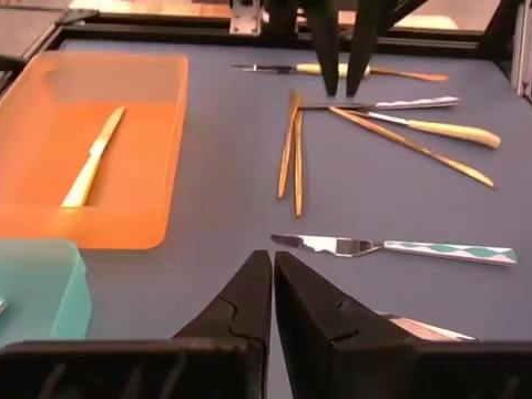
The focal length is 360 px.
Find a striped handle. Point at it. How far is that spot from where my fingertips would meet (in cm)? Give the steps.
Where the fingertips would meet: at (272, 265), depth: about 11.0 cm
Striped handle: at (495, 255), depth: about 32.8 cm
Forward = object depth - fingertip depth = 32.8 - 11.0 = 21.8 cm
Right of the fingertips: about 22.7 cm
Down from the fingertips: about 3.0 cm
Straight-line distance = sqrt(forward^2 + right^2 + down^2) = sqrt(21.8^2 + 22.7^2 + 3.0^2) = 31.6 cm
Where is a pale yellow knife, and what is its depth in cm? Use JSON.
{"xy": [77, 195], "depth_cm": 35.7}
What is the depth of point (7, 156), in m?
0.369
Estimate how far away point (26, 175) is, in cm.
38.5
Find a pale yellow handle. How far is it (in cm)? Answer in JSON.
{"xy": [469, 133], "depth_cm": 44.7}
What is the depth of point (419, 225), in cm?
35.9
